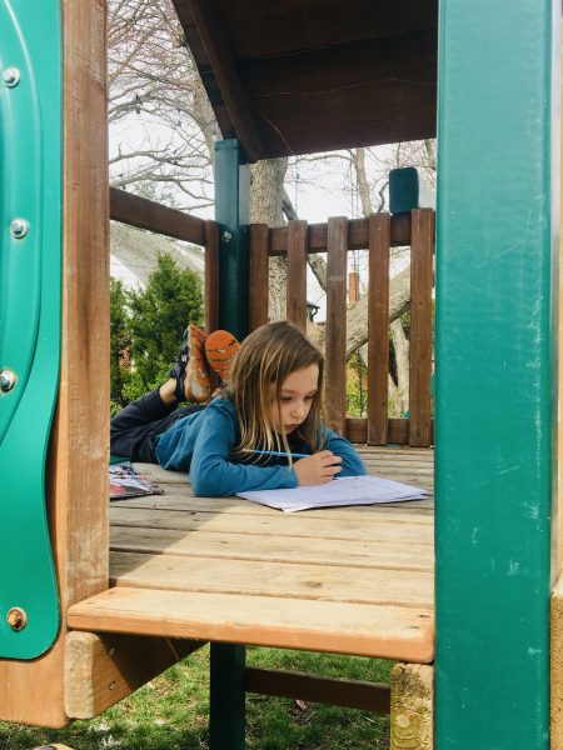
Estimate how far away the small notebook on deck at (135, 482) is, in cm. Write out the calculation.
Edges: (109, 490), (163, 490)
Physical size ≈ 15.5 cm
Size in the image = 163 - 109 = 54 px
Focal length ≈ 770 px
Distance = focal length * physical size / size in the image = 770 * 15.5 / 54 = 221.0 cm
